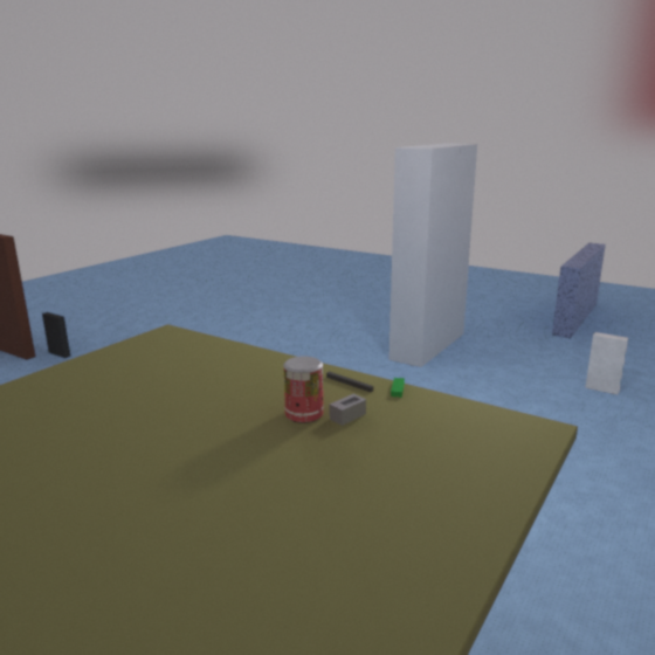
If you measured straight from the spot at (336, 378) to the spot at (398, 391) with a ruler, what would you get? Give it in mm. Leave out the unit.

150

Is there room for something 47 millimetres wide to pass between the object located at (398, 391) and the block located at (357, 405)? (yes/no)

yes

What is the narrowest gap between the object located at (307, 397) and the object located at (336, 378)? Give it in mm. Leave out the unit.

126

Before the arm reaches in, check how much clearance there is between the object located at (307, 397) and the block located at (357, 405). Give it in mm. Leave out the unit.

15

